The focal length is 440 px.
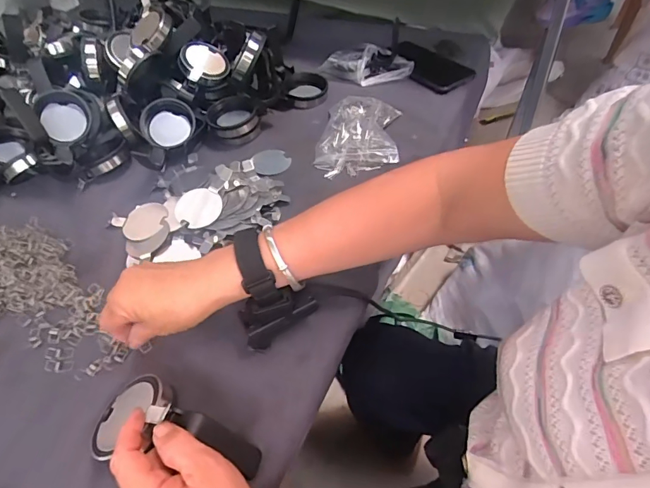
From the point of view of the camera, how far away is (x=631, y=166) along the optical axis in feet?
0.766

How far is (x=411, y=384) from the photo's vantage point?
49.1 centimetres

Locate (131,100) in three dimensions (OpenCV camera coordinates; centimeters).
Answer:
(-26.8, -19.8, 60.1)

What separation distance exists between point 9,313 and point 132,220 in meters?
0.158

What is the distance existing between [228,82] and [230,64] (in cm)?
2.9

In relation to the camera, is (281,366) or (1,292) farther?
(1,292)

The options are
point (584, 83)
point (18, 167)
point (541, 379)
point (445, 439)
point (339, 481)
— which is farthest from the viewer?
point (584, 83)

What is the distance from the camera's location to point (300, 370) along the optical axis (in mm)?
400

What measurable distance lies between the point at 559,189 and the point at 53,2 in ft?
4.247

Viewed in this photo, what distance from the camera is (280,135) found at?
2.056 ft

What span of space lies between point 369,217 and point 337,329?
0.425ft

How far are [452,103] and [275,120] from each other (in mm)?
270

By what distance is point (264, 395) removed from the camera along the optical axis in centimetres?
38.3

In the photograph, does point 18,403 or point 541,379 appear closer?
point 541,379

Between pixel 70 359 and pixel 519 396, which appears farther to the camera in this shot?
pixel 70 359

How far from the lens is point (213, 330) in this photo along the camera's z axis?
0.424 meters

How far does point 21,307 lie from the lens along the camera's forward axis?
0.449 metres

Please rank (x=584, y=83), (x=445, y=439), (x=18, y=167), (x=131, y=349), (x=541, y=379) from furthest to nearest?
(x=584, y=83) → (x=18, y=167) → (x=131, y=349) → (x=445, y=439) → (x=541, y=379)

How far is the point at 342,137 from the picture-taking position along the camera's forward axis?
582 mm

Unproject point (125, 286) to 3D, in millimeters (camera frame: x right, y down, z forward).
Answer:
(-169, 36, 367)

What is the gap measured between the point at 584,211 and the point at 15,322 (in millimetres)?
514

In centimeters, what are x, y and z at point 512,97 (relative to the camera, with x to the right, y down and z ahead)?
(63.5, -49.6, 150.3)

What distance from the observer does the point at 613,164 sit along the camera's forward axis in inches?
9.47
